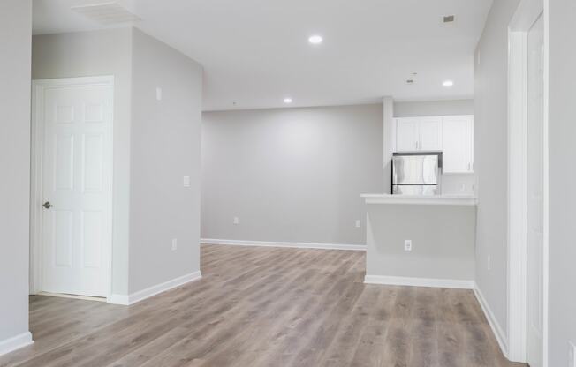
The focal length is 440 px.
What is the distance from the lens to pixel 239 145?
8539 mm

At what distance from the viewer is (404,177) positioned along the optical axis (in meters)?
7.19

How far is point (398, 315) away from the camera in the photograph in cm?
379

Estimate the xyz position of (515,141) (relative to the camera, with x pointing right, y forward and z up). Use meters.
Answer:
(1.40, 2.73, 0.26)

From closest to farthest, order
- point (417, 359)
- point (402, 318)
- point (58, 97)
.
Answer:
point (417, 359)
point (402, 318)
point (58, 97)

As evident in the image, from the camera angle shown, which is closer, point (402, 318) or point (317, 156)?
point (402, 318)

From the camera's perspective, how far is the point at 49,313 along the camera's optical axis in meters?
3.73

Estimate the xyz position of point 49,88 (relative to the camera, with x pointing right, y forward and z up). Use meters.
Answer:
(-2.38, 4.42, 0.95)

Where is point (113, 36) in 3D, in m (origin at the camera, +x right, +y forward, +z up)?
(-1.65, 4.20, 1.39)

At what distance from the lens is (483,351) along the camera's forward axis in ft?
9.62

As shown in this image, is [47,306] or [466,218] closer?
[47,306]

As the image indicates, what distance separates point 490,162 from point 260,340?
2294 millimetres

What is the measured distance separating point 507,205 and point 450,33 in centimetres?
221

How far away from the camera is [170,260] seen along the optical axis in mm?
4754

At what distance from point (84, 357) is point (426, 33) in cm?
399

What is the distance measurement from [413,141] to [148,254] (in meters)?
4.68

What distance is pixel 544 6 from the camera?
191 cm

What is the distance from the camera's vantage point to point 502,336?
3012mm

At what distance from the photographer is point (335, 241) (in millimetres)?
7977

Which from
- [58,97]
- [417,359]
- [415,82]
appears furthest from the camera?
[415,82]

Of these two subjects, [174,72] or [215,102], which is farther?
[215,102]

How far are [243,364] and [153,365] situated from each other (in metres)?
0.54

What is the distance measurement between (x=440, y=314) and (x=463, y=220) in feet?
4.51
